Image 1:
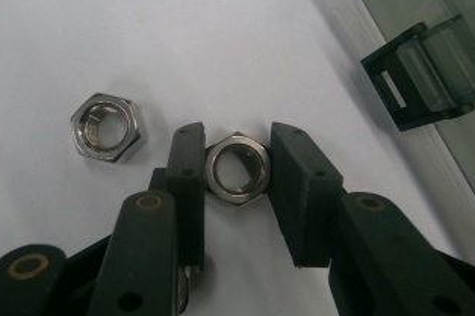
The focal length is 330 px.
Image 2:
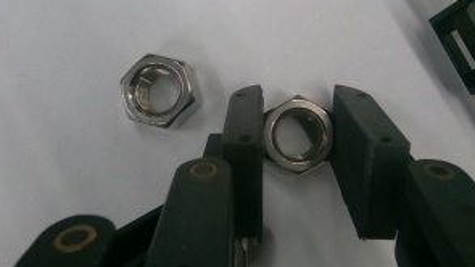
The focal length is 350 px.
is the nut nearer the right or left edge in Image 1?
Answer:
left
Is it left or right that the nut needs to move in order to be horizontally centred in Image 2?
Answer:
right
